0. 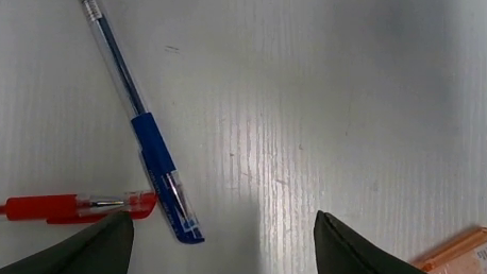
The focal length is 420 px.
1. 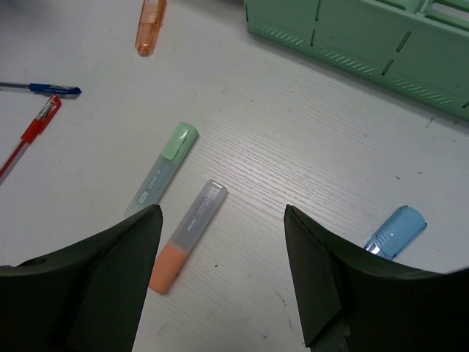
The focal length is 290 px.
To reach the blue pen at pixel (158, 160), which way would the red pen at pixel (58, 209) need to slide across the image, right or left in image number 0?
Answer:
Right.
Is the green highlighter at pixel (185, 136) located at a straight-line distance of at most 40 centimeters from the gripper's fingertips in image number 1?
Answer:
Yes.
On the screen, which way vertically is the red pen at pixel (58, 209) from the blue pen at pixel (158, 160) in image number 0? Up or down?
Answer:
Down.
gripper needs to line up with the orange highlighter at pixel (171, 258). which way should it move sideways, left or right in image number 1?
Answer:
Left.
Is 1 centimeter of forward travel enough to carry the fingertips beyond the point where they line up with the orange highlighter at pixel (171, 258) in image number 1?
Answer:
No.
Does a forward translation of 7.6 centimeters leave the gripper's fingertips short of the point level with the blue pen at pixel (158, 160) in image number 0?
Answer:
No.
